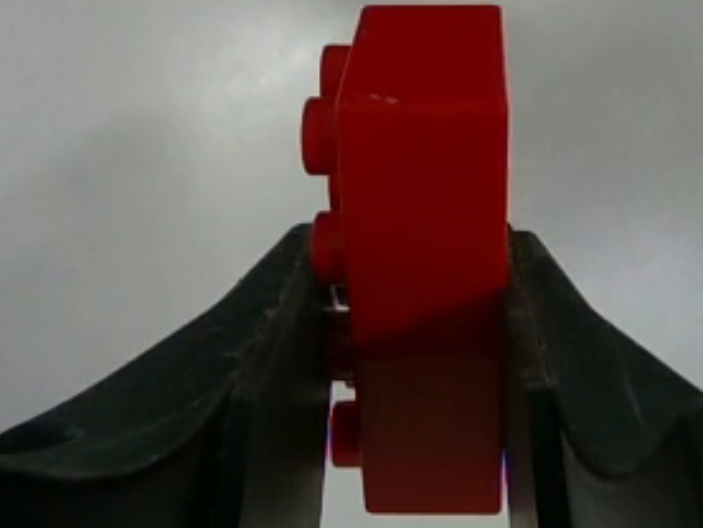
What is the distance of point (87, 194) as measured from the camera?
0.311 metres

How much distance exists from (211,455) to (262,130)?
251 millimetres

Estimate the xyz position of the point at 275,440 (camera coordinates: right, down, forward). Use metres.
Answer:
(-0.007, 0.016, 0.099)

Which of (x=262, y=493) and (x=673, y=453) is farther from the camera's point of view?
(x=262, y=493)

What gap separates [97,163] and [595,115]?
171 millimetres

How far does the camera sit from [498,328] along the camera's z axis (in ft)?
0.406

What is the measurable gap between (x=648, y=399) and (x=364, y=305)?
4.7 centimetres

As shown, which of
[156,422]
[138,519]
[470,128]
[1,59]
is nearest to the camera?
[138,519]

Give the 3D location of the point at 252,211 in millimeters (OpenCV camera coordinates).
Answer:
(-31, -17, 324)

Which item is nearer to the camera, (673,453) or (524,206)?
(673,453)

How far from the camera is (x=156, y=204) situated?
1.036 ft

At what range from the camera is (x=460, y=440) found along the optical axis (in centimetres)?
13.4

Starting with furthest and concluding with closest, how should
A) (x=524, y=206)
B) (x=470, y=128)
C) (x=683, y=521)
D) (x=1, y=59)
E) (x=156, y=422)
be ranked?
(x=524, y=206) → (x=1, y=59) → (x=470, y=128) → (x=156, y=422) → (x=683, y=521)

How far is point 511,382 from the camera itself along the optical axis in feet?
0.337

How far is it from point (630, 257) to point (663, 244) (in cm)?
1.5

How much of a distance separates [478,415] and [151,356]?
0.158 feet

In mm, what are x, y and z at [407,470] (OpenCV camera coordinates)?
(8, 27, 137)

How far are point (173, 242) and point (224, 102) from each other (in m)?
0.046

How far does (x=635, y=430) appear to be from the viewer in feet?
0.247

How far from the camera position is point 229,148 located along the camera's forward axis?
32.0cm

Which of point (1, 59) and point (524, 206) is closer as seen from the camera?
point (1, 59)

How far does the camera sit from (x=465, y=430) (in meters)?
0.133

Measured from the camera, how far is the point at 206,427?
3.18 inches
